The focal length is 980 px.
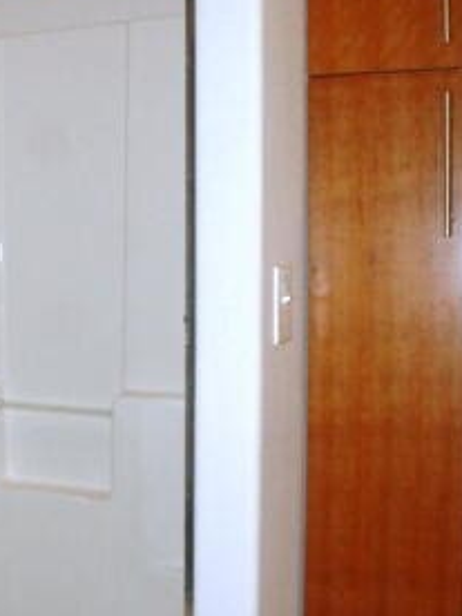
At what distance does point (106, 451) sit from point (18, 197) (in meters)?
0.80

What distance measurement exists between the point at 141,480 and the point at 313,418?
965 millimetres

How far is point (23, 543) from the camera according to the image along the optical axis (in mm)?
2772

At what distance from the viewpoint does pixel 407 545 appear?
1.88 m

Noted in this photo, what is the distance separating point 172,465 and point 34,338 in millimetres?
596

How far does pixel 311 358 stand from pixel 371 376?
12cm

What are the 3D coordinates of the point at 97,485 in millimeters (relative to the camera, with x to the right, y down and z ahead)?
(-389, 514, 2823)

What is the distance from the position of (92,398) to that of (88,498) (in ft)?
0.95

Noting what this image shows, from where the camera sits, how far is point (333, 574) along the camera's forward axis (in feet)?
6.27

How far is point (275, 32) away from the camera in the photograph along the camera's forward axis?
1.71 metres

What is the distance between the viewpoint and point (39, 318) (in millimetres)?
2919

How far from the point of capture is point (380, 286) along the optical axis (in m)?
1.87

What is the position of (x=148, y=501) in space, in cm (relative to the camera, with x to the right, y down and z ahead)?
(-23, 53, 270)

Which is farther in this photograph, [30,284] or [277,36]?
[30,284]

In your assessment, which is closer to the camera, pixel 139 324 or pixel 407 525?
pixel 407 525

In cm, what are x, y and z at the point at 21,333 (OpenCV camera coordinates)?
(-64, 8, 293)

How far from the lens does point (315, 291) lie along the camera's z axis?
190 cm

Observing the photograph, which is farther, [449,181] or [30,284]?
[30,284]

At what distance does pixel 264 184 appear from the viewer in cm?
165

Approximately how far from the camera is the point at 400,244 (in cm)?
186

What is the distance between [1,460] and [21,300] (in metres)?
0.49
